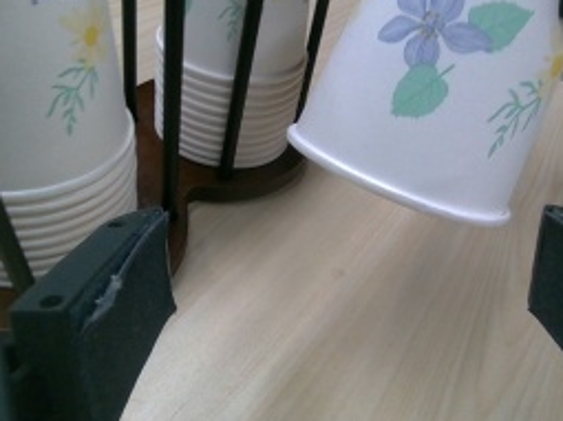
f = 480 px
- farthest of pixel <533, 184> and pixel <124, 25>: pixel <533, 184>
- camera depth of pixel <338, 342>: 19.7 centimeters
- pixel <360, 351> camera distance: 19.6 centimeters
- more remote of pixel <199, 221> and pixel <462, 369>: pixel <199, 221>
